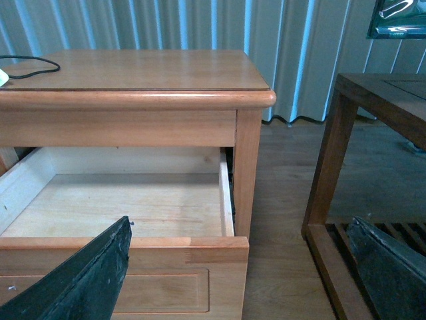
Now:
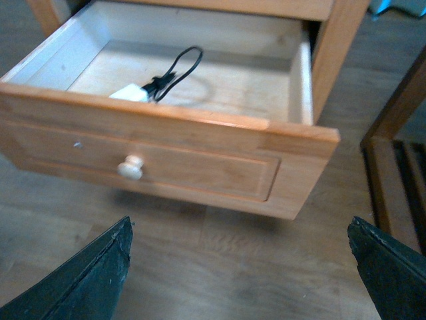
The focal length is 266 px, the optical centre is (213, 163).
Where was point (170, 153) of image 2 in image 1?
hidden
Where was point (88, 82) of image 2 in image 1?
[30, 217]
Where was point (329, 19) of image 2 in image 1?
[235, 145]
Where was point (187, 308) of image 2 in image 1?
out of view
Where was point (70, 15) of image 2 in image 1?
[18, 160]
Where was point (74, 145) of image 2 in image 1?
[9, 288]
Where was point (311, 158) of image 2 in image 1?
[232, 264]
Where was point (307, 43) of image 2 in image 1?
[225, 162]
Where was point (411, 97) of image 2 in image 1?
[325, 187]
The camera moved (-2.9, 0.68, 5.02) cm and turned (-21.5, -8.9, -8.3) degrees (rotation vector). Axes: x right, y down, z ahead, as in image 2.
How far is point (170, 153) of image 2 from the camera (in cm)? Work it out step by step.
In image 1: hidden, so can't triangulate
Depth by eye ≈ 25.7 cm
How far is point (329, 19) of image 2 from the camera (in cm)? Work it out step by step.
In image 1: (235, 145)
Lens distortion: small
With the camera's turn undone = (235, 145) rotated by (21.5, 8.9, 8.3) degrees = (293, 42)
Parallax in x = 293 - 329 = -36 px
Pixels from centre = 293 - 213 = 80 px
Depth = (focal length × move right - pixels from centre × move ahead) / parallax = (266 × (-2.9) - 80 × 5.02) / (-36) = (-771.4 - 401.6) / (-36) = -1173 / (-36) = 32.6 cm
